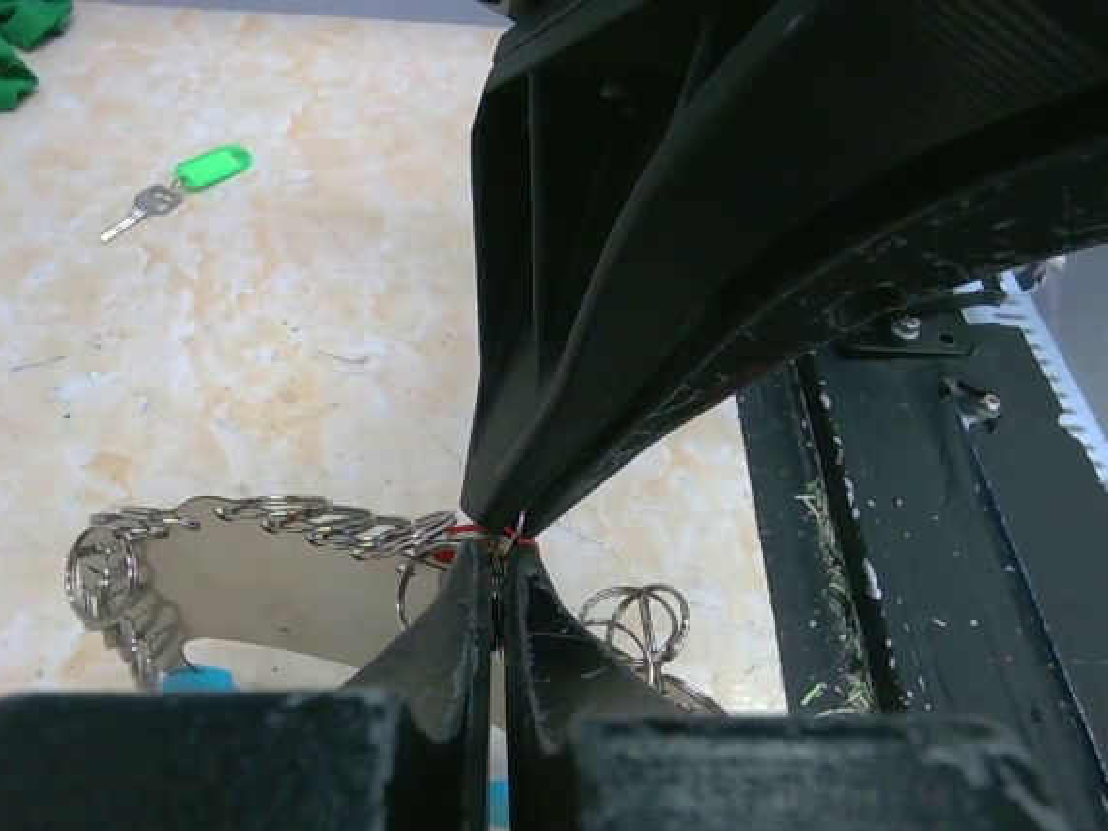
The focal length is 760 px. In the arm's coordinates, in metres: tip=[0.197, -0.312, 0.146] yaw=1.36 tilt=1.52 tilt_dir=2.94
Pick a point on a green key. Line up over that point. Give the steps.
Green key: pixel (223, 163)
Spot straight below the gripper: (502, 563)
Gap right in the image ≈ -0.171 m
Gap up in the image ≈ 0.336 m
Image right, in the arm's axes = (cos(yaw), sin(yaw)) = (cos(1.36), sin(1.36)) = (0.209, 0.978)
Image up, in the arm's axes = (-sin(yaw), cos(yaw)) = (-0.978, 0.209)
Move = gap right × image right + gap up × image up = -0.171 × (0.209, 0.978) + 0.336 × (-0.978, 0.209) = (-0.364, -0.097) m
Target = tip + move = (0.197, -0.312) + (-0.364, -0.097) = (-0.167, -0.409) m
Length of the move = √((-0.364)² + (-0.097)²) = 0.377 m
Lined up to begin with (within 0.02 m)? 0.377 ≥ 0.02, so no
